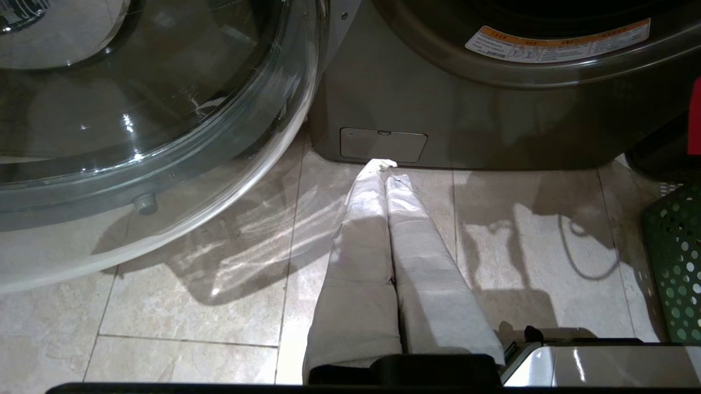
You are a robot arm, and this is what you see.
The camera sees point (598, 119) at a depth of 60.3 centimetres.
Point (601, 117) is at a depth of 59.6 centimetres.
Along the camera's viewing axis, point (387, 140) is 67.1 centimetres out.
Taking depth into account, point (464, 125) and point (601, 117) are 23.1 centimetres apart.
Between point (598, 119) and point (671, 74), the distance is 11.4 centimetres.
